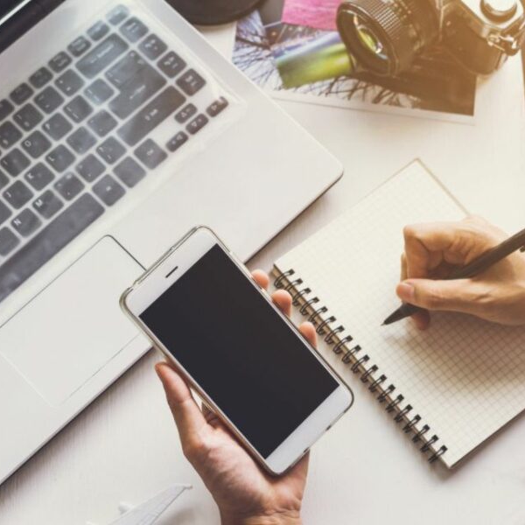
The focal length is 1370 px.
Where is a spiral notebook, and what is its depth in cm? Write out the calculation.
Location: (402, 356)
Opposite edges: (323, 230), (509, 419)
Size in the image = √((509 - 323)² + (419 - 230)²) = 265 px
Real size ≈ 18.1 cm
Distance = focal length · real size / size in the image = 1370 · 18.1 / 265 = 93.6 cm
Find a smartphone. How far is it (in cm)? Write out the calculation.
Location: (238, 351)
Opposite edges: (160, 258), (314, 441)
Size in the image = √((314 - 160)² + (441 - 258)²) = 239 px
Real size ≈ 15.2 cm
Distance = focal length · real size / size in the image = 1370 · 15.2 / 239 = 87.1 cm
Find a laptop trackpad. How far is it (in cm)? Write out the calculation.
Location: (71, 324)
Opposite edges: (29, 382), (126, 252)
Size in the image = √((126 - 29)² + (382 - 252)²) = 162 px
Real size ≈ 10.9 cm
Distance = focal length · real size / size in the image = 1370 · 10.9 / 162 = 92.2 cm
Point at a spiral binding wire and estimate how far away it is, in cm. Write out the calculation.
Location: (359, 362)
Opposite edges: (275, 268), (441, 455)
Size in the image = √((441 - 275)² + (455 - 268)²) = 250 px
Real size ≈ 17.0 cm
Distance = focal length · real size / size in the image = 1370 · 17.0 / 250 = 93.2 cm
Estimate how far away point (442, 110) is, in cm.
100.5
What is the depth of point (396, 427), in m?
0.931
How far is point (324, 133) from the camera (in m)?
0.999
